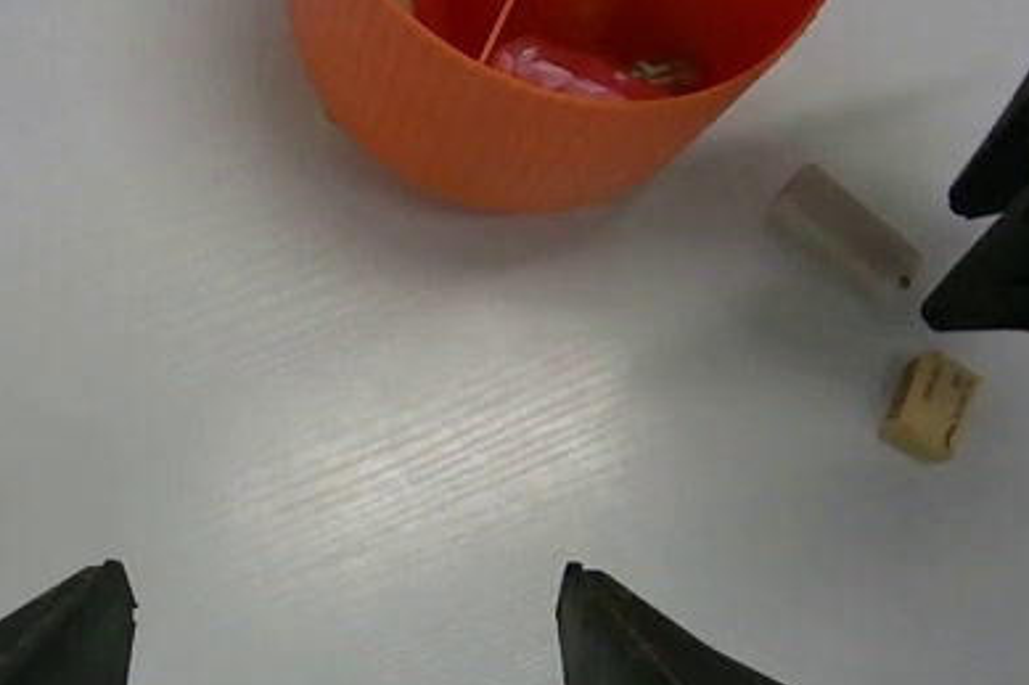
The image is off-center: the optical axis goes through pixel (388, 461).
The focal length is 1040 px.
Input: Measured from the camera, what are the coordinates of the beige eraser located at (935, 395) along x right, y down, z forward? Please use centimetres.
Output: (18.6, -2.2, 35.1)
